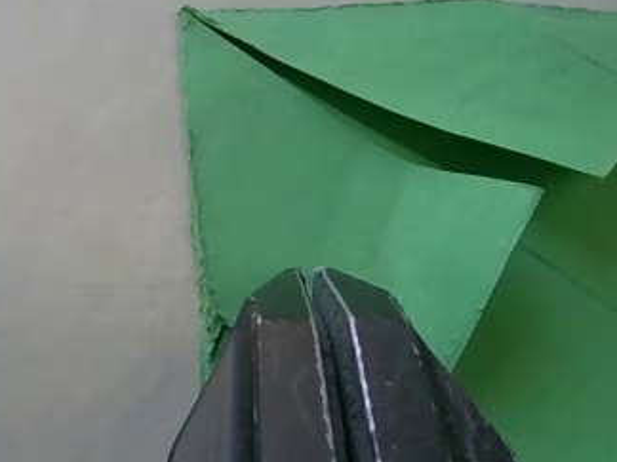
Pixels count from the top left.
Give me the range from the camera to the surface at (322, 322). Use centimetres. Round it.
8 centimetres
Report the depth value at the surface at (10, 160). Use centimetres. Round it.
11 centimetres
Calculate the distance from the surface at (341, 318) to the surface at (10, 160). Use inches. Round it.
2 inches
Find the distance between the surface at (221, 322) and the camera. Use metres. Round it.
0.10 metres
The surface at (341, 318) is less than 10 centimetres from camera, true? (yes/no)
yes
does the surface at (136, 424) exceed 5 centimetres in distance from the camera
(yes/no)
yes
